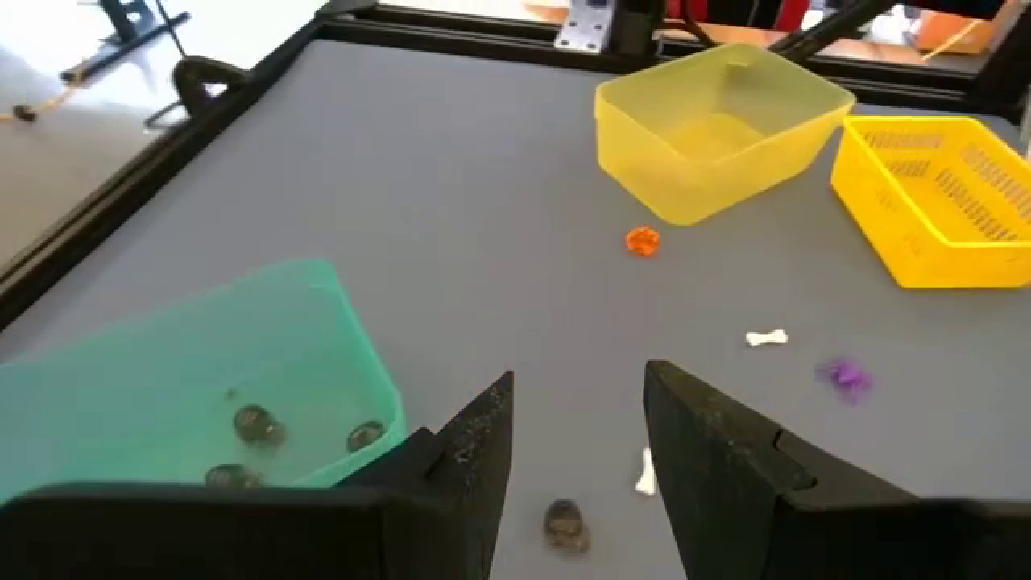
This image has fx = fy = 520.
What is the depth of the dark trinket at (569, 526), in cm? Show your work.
True size ≈ 1.9 cm
Opposite edges: (545, 526), (585, 526)
Size in pixels = 585 − 545 = 40 px
Distance = focal length × true size / size in pixels = 520 × 1.9 / 40 = 24.7 cm
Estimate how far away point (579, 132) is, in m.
0.49
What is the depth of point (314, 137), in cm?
47.6
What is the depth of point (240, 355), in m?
0.30
